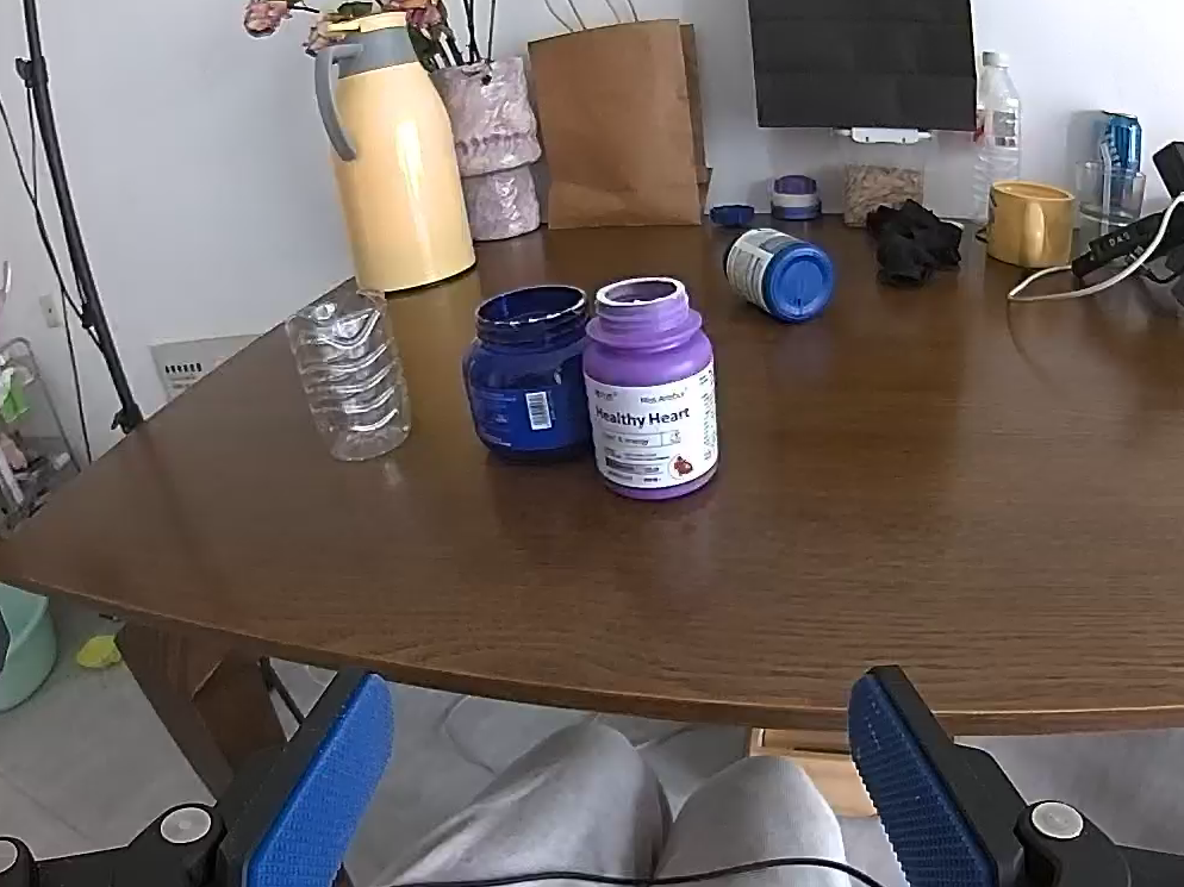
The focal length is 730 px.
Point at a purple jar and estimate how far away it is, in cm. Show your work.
Position in the image: (648, 350)
Endpoints: (643, 277), (655, 498)
Size in the image = sqrt((655 - 643)^2 + (498 - 277)^2) = 221 px
Physical size: about 10.9 cm
Depth = focal length * physical size / size in the image = 730 * 10.9 / 221 = 36.0 cm
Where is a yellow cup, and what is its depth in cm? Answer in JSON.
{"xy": [1033, 220], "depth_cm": 59.4}
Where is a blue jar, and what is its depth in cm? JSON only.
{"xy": [523, 376], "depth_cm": 37.5}
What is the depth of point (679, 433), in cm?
34.5
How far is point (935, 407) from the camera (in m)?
0.41
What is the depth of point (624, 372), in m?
0.33
